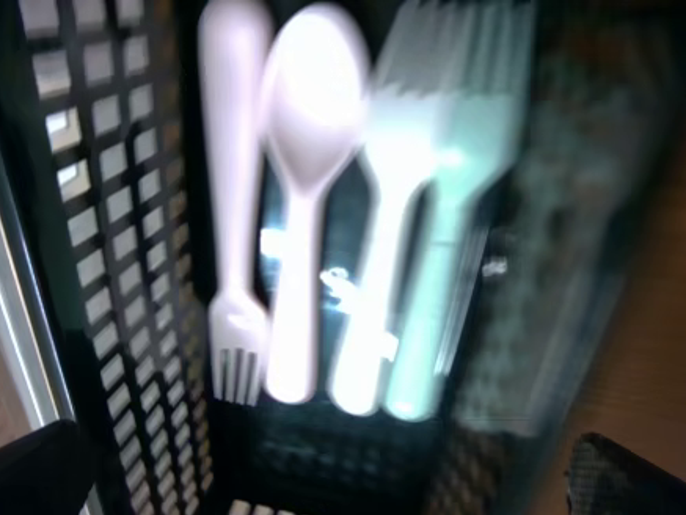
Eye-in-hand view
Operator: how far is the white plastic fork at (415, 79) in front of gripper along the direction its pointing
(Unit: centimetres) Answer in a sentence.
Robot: The approach depth from the fingertips to the white plastic fork at (415, 79) is about 8.9 centimetres.
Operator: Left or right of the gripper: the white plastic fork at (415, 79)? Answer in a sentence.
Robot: To center on the white plastic fork at (415, 79), the arm must translate right.
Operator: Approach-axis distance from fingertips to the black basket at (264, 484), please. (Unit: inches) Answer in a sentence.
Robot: For the fingertips to be even with the black basket at (264, 484), the arm must advance 5.0 inches.
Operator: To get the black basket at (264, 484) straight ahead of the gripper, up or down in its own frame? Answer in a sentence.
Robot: To aim directly at the black basket at (264, 484), the end effector must shift, in its own frame, down.
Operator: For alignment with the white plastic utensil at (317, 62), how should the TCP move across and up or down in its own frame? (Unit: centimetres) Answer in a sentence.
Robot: To line the gripper up with the white plastic utensil at (317, 62) in its own frame, it should move 0.3 centimetres left and 6.7 centimetres up.
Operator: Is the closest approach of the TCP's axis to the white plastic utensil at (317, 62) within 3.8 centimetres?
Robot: no
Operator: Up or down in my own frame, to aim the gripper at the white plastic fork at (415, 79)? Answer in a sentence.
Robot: In the end effector's frame, pointing straight at the white plastic fork at (415, 79) requires the gripper to move up.
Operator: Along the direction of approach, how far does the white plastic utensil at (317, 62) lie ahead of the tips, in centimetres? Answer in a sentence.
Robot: The remaining forward travel before the fingers are even with the white plastic utensil at (317, 62) is 9.3 centimetres.
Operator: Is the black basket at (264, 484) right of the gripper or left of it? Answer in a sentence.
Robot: The side of the gripper that the black basket at (264, 484) is on is the left.
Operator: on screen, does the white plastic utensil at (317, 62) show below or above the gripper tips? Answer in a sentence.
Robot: In the image, the white plastic utensil at (317, 62) is above the gripper tips.
